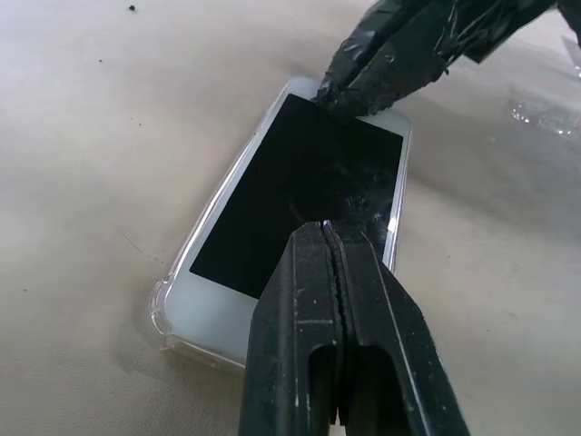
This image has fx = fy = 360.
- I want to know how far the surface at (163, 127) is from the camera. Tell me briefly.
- Roughly 134 mm.
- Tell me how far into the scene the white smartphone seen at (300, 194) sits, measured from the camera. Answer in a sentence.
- Its depth is about 118 mm.
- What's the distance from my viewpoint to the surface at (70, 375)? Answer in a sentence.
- I'd say 82 mm.
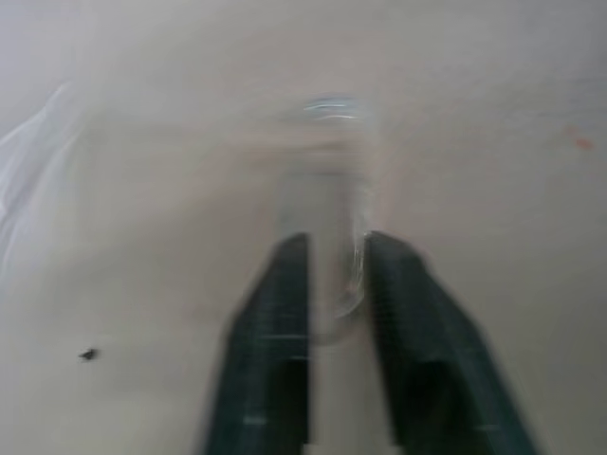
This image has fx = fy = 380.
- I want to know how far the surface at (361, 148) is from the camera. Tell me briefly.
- Roughly 110 mm.
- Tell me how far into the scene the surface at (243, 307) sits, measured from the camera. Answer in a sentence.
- Its depth is about 79 mm.
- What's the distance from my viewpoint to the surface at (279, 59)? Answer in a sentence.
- I'd say 127 mm.
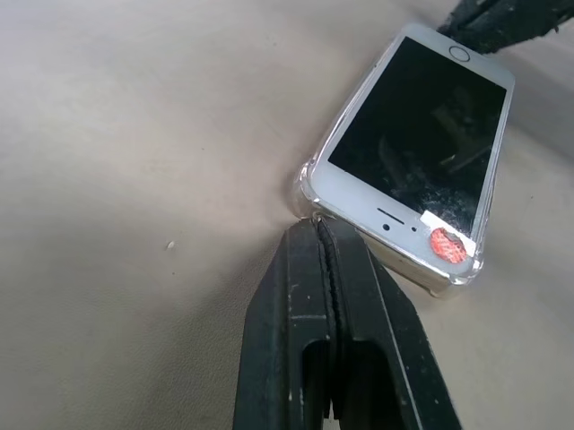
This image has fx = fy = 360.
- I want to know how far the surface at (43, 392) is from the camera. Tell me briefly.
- Roughly 75 mm.
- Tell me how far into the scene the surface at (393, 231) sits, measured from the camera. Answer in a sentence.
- Its depth is about 105 mm.
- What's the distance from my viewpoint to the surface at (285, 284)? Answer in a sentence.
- I'd say 65 mm.
